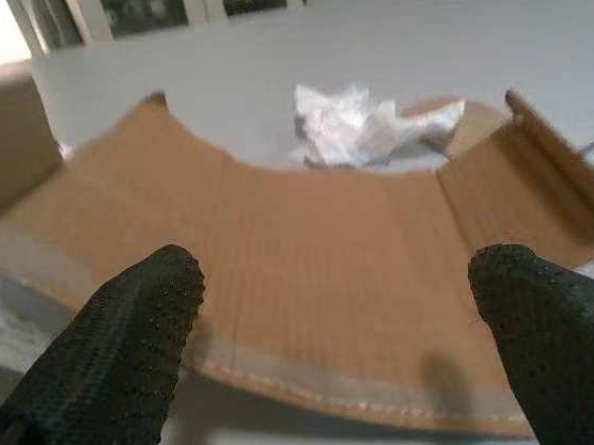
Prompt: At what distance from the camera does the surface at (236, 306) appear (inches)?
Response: 5.6 inches

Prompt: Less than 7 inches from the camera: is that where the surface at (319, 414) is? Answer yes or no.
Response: yes

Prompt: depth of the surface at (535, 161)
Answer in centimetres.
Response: 17.8 centimetres

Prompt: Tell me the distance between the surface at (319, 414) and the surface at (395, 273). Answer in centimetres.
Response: 6.7 centimetres

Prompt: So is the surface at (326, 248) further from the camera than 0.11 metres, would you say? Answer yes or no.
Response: yes

